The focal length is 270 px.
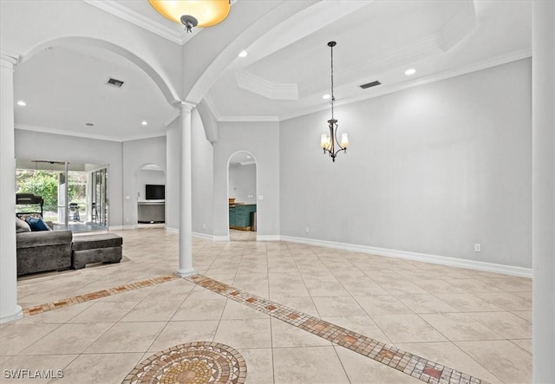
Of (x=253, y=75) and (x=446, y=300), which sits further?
(x=253, y=75)

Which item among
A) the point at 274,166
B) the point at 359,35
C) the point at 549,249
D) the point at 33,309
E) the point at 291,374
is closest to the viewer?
the point at 549,249

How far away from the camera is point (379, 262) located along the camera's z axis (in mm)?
4961

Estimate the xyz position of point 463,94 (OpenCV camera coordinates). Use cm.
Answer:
(320, -167, 460)

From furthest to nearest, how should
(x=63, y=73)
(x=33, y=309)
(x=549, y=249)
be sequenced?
(x=63, y=73) → (x=33, y=309) → (x=549, y=249)

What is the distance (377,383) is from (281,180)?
18.7 feet

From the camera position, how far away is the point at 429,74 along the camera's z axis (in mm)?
4859

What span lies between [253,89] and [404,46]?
2834 millimetres

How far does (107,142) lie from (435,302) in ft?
35.2

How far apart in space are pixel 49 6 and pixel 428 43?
4.94 m

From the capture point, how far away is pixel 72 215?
1009 centimetres

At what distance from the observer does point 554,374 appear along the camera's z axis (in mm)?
1039

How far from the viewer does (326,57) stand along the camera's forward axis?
4641 millimetres

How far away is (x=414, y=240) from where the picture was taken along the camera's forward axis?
512 centimetres

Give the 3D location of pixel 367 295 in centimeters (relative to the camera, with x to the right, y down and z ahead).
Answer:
(112, 129, 335)

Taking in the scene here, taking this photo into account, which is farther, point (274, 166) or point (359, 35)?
point (274, 166)

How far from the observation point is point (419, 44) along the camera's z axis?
4207mm

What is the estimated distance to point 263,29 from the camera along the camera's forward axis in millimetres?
3061

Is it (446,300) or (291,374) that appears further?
(446,300)

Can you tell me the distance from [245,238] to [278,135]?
3.01 m

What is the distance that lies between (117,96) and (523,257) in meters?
8.34

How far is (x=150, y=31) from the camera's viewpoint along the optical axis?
12.1 feet

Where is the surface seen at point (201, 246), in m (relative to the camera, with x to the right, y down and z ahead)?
(-1.83, 1.32, 6.45)
